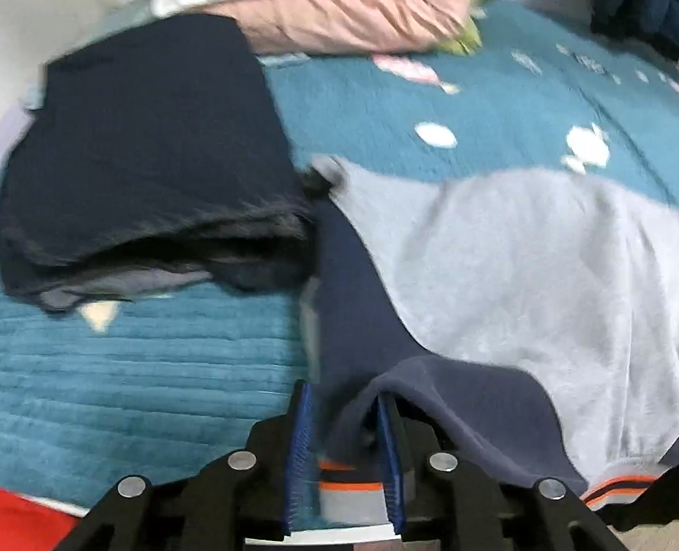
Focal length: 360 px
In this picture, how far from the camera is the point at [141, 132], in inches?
8.8 in or so.

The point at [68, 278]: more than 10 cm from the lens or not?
Yes.

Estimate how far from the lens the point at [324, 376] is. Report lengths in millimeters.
Estimated at 187 mm.

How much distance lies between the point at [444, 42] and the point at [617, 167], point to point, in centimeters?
I get 30.9 cm.

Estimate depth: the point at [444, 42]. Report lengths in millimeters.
Estimated at 450 mm.

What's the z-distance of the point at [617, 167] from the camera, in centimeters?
Its depth is about 36.4 cm.

